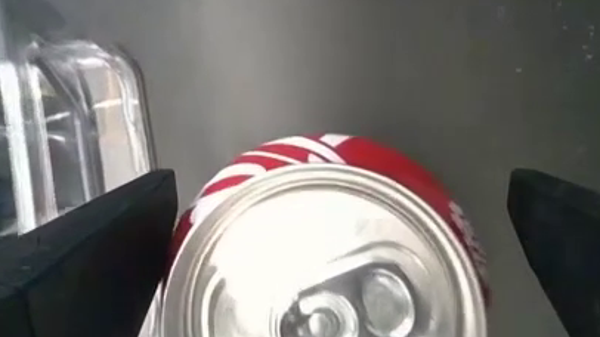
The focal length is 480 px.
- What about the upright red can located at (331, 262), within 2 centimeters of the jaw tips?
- no
